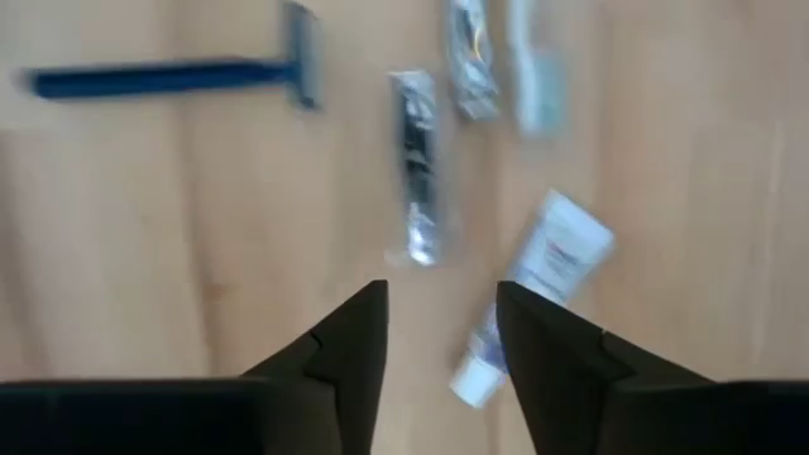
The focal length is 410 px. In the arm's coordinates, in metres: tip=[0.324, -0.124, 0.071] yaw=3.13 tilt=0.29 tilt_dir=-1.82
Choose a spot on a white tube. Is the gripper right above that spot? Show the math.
White tube: pixel (546, 259)
Where the gripper would land: (419, 261)
Offset right in the picture ≈ 0.057 m
Offset up in the picture ≈ 0.001 m
Picture right, in the arm's axes = (cos(yaw), sin(yaw)) = (cos(3.13), sin(3.13)) = (-1.000, 0.012)
Picture up, in the arm's axes = (-sin(yaw), cos(yaw)) = (-0.012, -1.000)
Move = offset right × picture right + offset up × picture up = 0.057 × (-1.000, 0.012) + 0.001 × (-0.012, -1.000) = (-0.057, 0.000) m
Target = tip + move = (0.324, -0.124) + (-0.057, 0.000) = (0.267, -0.124) m
Distance to move = √((-0.057)² + 0.000²) = 0.057 m
Lined up (within 0.02 m)? 0.057 ≥ 0.02, so no
